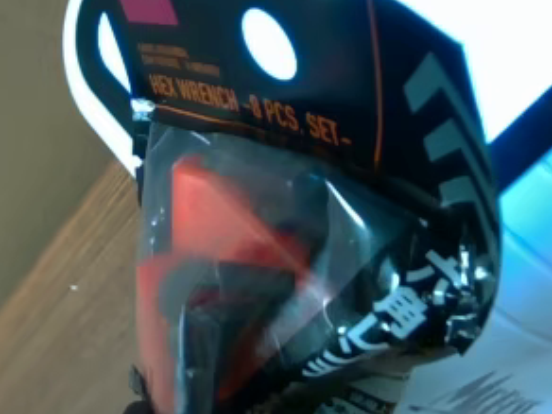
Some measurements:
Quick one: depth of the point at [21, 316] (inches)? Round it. 12 inches
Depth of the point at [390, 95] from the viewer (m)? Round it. 0.08 metres
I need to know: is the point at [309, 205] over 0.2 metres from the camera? no
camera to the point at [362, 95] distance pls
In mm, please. 86 millimetres
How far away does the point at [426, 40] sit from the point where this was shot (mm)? 78 millimetres
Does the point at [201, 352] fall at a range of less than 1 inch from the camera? no
